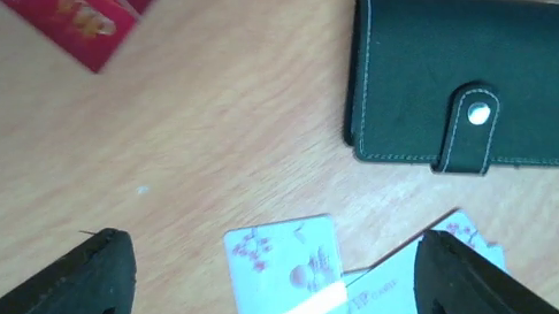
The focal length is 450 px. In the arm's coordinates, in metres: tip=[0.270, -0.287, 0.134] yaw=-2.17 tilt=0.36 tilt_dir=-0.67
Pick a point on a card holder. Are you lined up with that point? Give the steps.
Card holder: pixel (465, 84)
Where the gripper would land: (269, 140)
Error right in the picture ≈ 0.085 m
Error up in the picture ≈ 0.029 m
Picture right, in the arm's axes = (cos(yaw), sin(yaw)) = (cos(-2.17), sin(-2.17)) = (-0.564, -0.826)
Picture up, in the arm's axes = (-sin(yaw), cos(yaw)) = (0.826, -0.564)
Move = error right × picture right + error up × picture up = 0.085 × (-0.564, -0.826) + 0.029 × (0.826, -0.564) = (-0.024, -0.087) m
Goal = tip + move = (0.270, -0.287) + (-0.024, -0.087) = (0.246, -0.374) m
Distance to move = √((-0.024)² + (-0.087)²) = 0.090 m
Lined up (within 0.02 m)? 0.090 ≥ 0.02, so no
